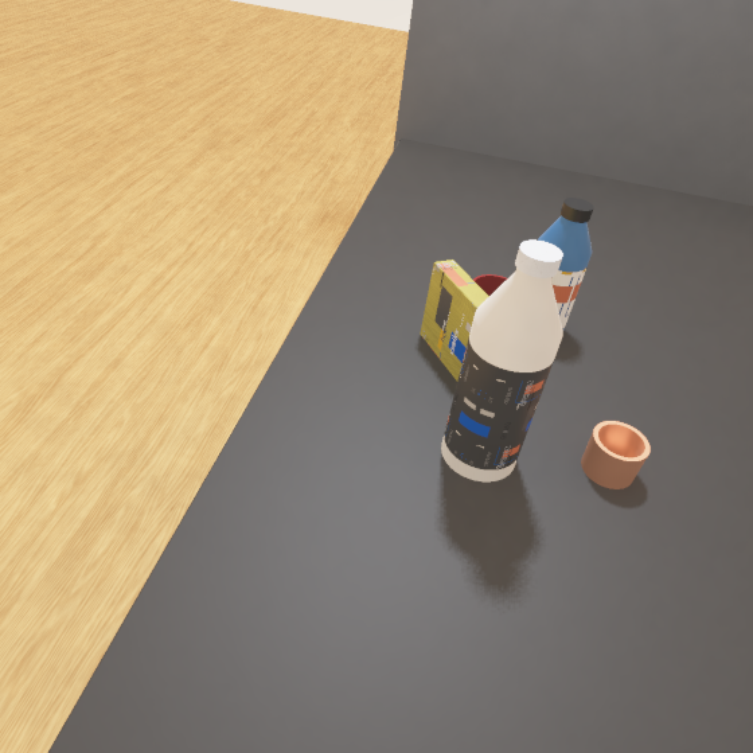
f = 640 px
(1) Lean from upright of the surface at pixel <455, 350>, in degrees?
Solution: 0 degrees
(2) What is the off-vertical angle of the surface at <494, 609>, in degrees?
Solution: 90 degrees
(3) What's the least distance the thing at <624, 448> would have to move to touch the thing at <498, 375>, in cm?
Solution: 5.9 centimeters
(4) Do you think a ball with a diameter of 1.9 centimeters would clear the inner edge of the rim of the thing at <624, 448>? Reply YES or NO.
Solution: YES
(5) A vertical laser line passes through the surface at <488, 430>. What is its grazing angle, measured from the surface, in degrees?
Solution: 0 degrees
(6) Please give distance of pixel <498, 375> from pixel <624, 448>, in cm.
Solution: 18.0 centimeters
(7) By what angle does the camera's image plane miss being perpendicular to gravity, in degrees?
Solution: 51 degrees
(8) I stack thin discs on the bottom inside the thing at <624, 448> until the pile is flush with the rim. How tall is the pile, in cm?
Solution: 3.4 centimeters
